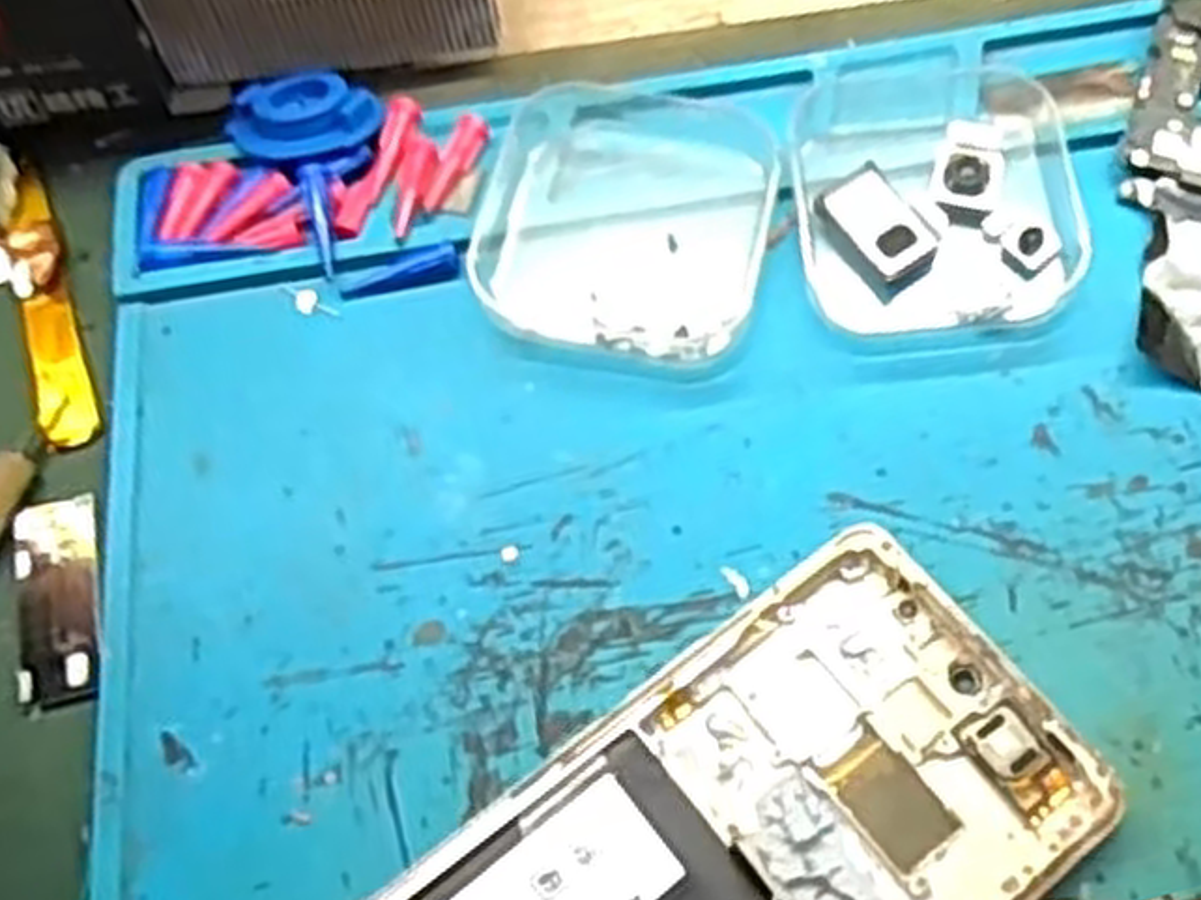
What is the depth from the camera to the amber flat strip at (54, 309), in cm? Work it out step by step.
Edges: (27, 170), (74, 451)
Physical size across the line of sight ≈ 6.5 cm
Size in the image = √((74 − 27)² + (451 − 170)²) = 285 px
Focal length ≈ 1400 px
Distance from the camera = focal length × physical size ÷ size in the image = 1400 × 6.5 ÷ 285 = 31.9 cm
